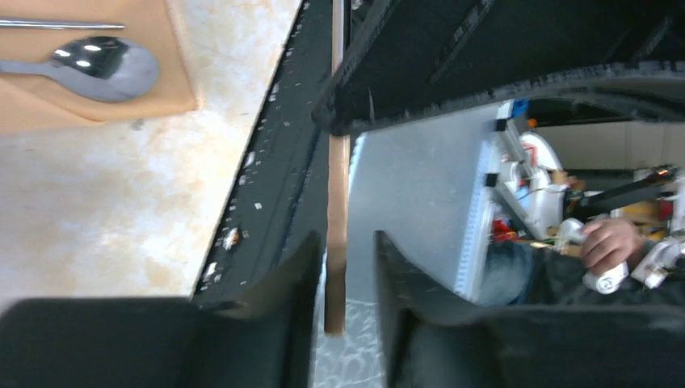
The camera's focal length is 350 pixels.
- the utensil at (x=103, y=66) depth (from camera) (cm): 18.3
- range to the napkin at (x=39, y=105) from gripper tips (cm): 16.5
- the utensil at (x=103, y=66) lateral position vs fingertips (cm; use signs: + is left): 13.0
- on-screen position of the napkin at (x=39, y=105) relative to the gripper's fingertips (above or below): above
